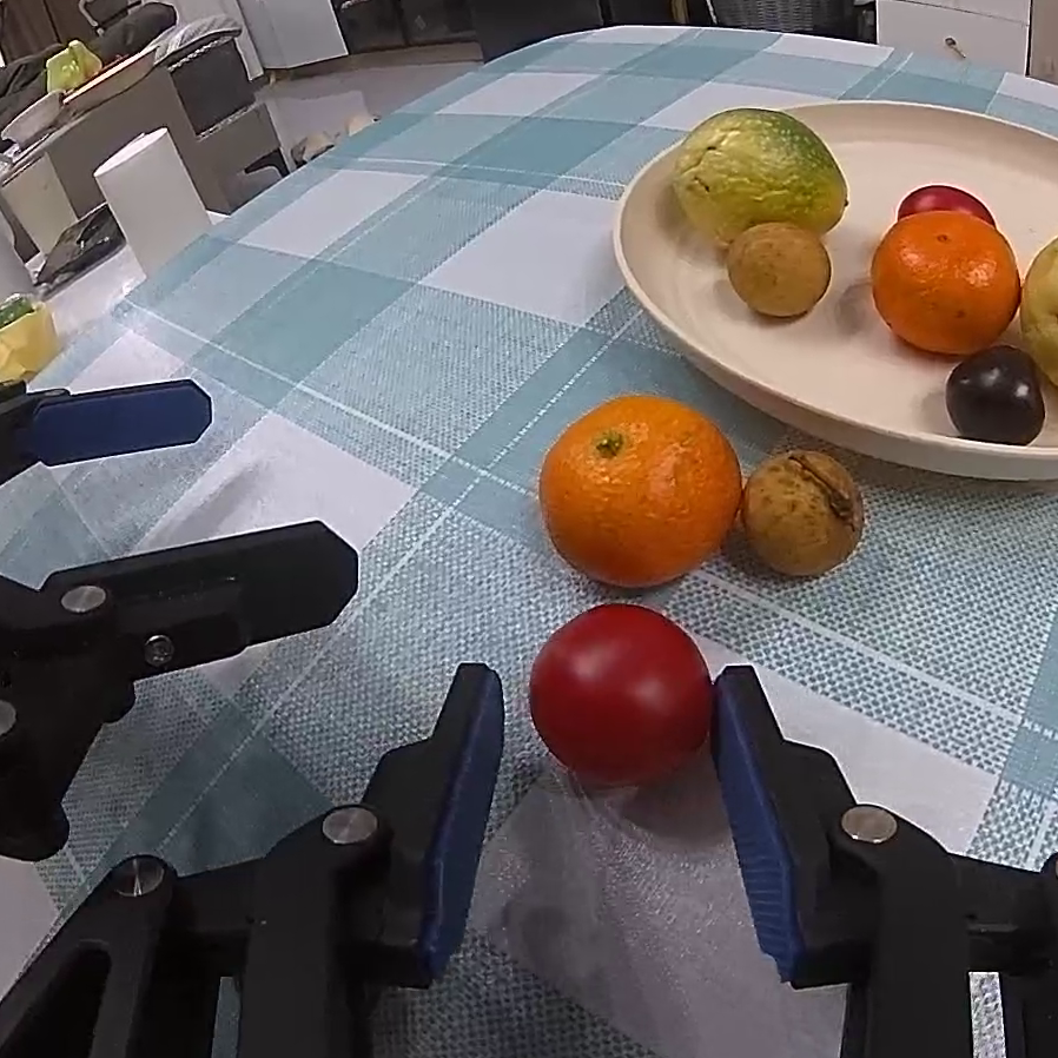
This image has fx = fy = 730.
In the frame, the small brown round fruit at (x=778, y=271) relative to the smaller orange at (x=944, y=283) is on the left.
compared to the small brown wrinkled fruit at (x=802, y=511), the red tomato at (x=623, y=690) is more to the left in this shot.
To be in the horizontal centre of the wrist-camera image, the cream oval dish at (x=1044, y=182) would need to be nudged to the left.
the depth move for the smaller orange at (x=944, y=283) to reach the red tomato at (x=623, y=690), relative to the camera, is closer
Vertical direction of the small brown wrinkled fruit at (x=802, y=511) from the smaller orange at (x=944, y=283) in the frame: down
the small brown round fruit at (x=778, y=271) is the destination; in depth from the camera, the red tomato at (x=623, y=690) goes farther
